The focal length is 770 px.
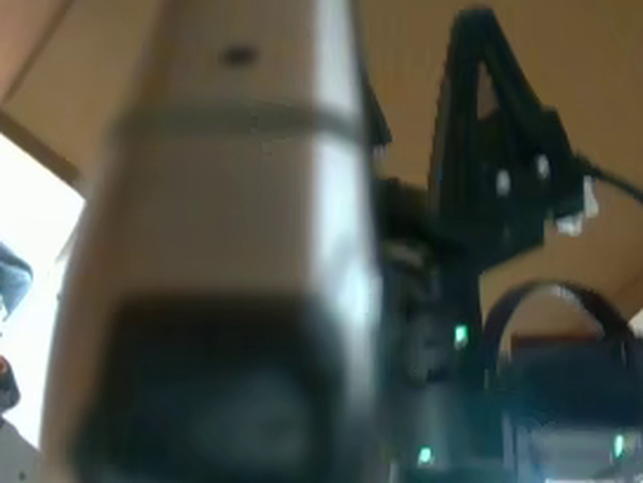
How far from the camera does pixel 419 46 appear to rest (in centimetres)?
86.2

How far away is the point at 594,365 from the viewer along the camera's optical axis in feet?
1.132

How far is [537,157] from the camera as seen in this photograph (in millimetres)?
294

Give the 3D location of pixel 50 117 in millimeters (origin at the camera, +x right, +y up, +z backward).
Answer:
(-337, 155, -937)

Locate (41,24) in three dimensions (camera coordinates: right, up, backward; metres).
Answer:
(-0.291, 0.224, -0.776)

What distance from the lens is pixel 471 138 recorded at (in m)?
0.279

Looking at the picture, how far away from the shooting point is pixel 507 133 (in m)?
0.292

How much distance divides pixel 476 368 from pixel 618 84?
0.626 metres

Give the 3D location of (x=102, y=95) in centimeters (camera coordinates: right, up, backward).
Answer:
(-26.7, 17.7, -92.0)

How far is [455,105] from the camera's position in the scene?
27.7 centimetres

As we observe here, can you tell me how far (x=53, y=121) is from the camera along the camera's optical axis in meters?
0.939

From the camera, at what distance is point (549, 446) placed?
1.147 ft

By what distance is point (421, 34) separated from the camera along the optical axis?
2.805 ft
